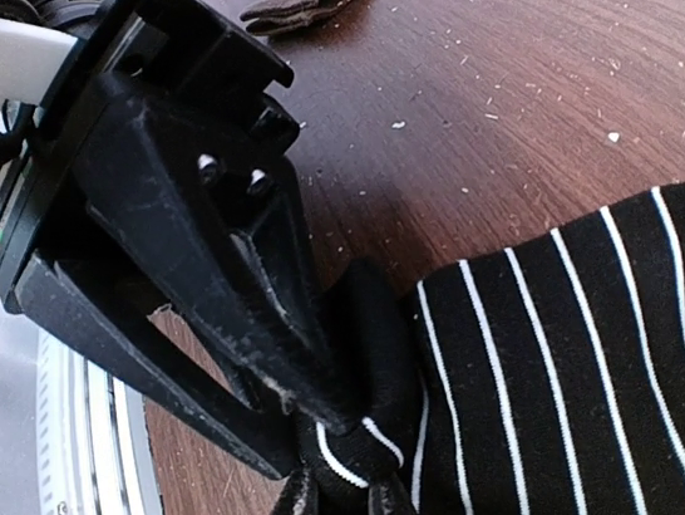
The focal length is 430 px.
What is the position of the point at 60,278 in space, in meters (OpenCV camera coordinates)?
(-0.060, 0.005, 0.077)

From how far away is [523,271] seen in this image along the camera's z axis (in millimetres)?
88

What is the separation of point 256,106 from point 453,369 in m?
0.086

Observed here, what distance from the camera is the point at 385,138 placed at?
14.3cm

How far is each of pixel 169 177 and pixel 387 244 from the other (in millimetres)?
70

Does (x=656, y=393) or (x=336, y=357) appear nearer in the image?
(x=656, y=393)

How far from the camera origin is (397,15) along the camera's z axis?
16.8 centimetres

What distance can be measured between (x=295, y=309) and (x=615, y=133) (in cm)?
9.6

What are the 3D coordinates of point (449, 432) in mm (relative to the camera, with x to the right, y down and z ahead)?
(23, 37, 83)

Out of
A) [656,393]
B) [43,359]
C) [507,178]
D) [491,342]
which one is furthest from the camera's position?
[43,359]

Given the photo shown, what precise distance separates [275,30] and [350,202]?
0.138 metres

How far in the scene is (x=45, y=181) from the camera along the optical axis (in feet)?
0.252

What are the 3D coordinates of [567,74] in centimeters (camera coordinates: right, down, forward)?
(6.9, -5.6, 11.0)

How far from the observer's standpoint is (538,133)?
0.109m

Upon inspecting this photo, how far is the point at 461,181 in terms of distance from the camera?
119 mm

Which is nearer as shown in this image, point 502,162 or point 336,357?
point 336,357

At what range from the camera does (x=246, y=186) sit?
0.108 meters

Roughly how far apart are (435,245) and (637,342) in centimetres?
6.1

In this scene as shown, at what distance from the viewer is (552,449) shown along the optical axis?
7.0cm

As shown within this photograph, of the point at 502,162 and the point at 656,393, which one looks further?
the point at 502,162

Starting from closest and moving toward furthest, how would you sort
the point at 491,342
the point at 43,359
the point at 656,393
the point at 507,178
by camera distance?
the point at 656,393, the point at 491,342, the point at 507,178, the point at 43,359

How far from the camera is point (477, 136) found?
12.1 centimetres

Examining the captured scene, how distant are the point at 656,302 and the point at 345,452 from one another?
69 mm
